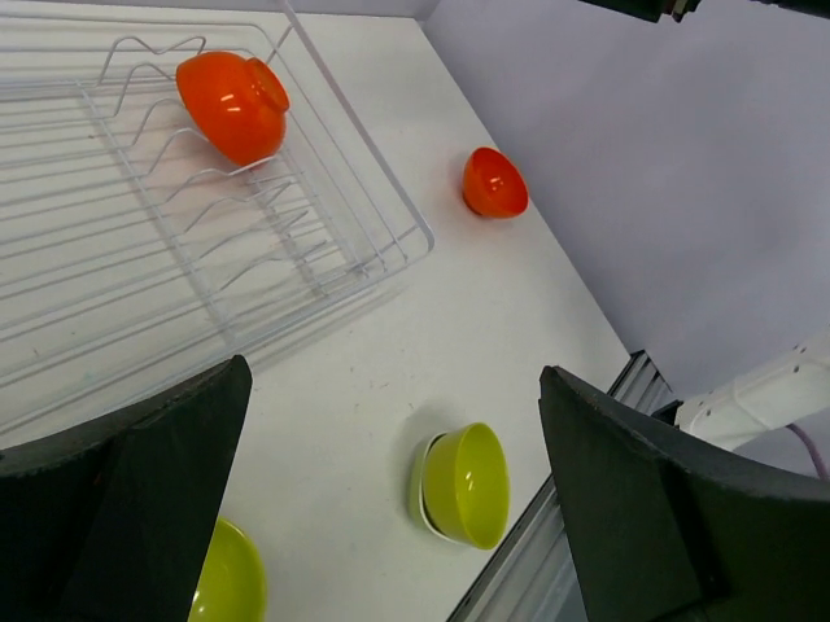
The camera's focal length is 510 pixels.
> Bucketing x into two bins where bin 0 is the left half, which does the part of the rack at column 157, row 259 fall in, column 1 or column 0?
column 0
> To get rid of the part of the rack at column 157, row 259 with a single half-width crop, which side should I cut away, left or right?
left
